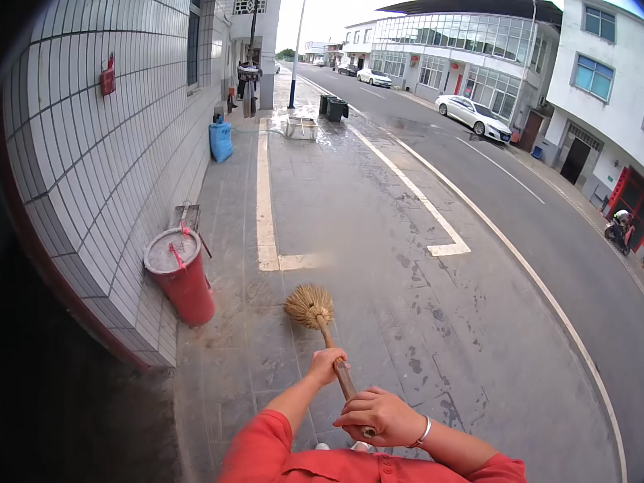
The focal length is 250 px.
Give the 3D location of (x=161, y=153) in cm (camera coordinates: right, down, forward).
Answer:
(-116.7, -63.4, 143.7)

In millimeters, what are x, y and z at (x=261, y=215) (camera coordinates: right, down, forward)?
(-625, -268, 2499)

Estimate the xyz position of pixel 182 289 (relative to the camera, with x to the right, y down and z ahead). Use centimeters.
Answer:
(-77.7, 25.5, 120.2)

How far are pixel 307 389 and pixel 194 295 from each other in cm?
107.3

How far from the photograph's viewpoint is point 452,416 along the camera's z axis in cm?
117.0

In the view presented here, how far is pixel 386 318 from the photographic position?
1.752m

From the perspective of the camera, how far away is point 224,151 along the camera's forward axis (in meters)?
3.330

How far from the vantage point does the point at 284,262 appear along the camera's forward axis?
6.733 ft

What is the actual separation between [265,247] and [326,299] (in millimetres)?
868

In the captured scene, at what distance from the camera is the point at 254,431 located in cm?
31.8

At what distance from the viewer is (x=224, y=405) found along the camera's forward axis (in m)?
1.159

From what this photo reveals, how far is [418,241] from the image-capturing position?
8.186 feet

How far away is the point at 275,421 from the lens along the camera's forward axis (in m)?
0.349

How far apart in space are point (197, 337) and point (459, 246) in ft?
9.034

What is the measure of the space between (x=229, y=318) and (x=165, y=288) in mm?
540

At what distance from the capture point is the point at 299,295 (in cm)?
154.3
